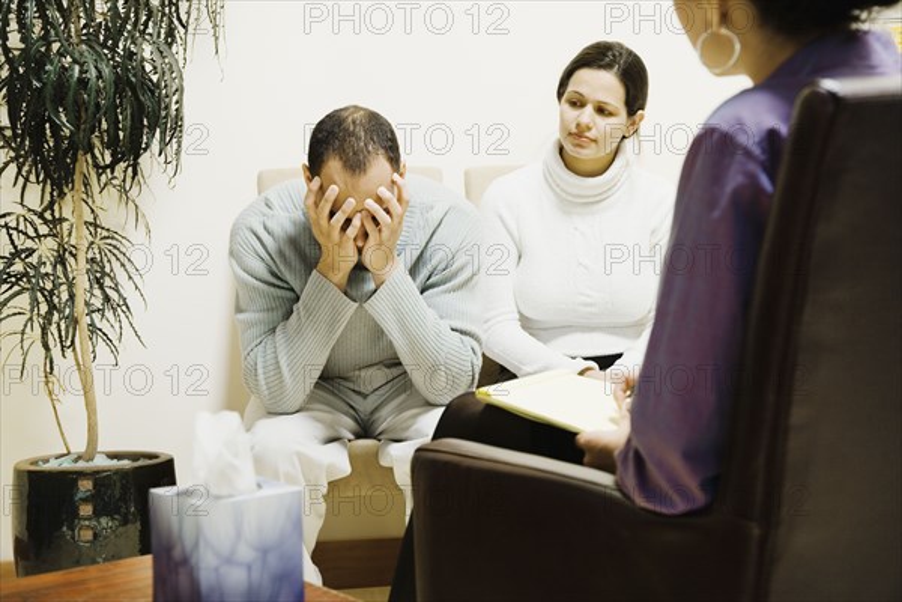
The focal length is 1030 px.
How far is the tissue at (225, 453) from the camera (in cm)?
92.2
